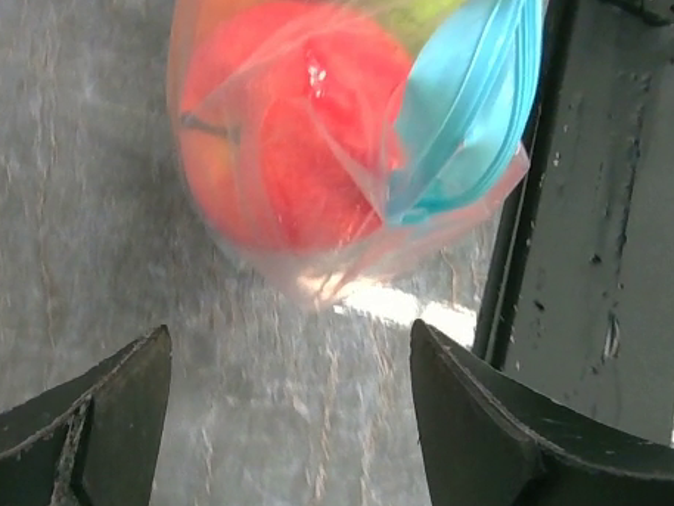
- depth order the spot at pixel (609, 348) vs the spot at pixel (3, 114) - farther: The spot at pixel (609, 348)
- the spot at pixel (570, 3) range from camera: 41.0 cm
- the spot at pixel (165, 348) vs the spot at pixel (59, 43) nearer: The spot at pixel (165, 348)
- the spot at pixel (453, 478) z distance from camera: 10.9 cm
